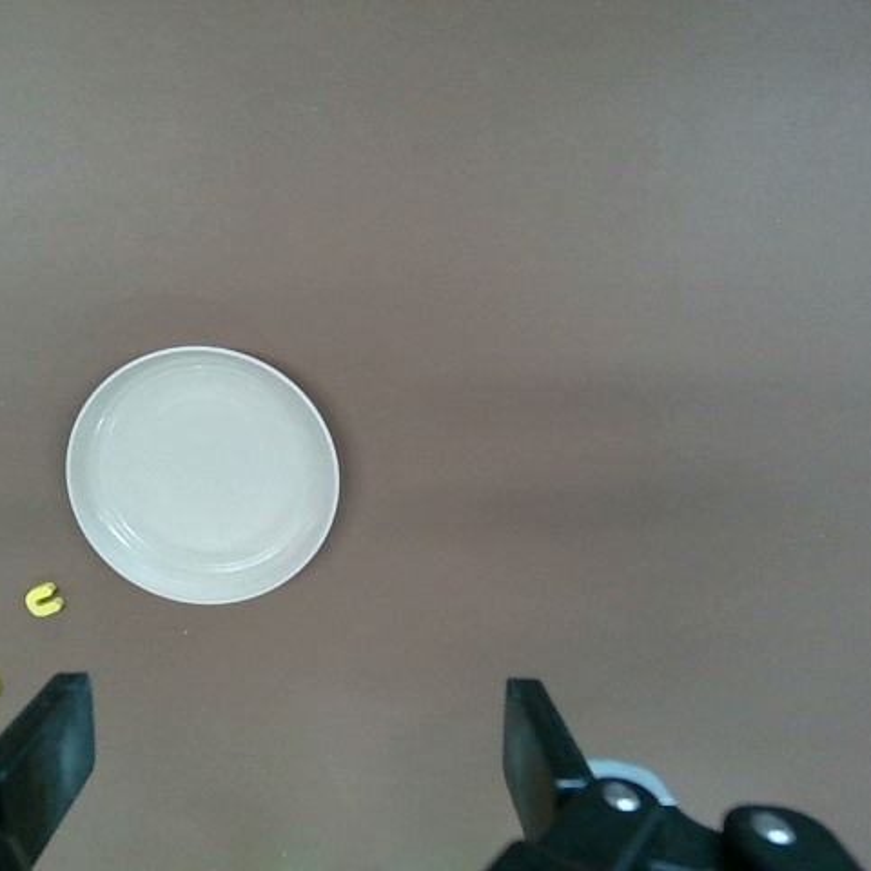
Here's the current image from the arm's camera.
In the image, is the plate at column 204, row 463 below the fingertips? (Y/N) N
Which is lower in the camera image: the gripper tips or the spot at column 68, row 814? the spot at column 68, row 814
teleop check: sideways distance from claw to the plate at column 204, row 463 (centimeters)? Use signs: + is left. 9.6
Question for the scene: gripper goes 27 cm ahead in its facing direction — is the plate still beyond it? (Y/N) Y
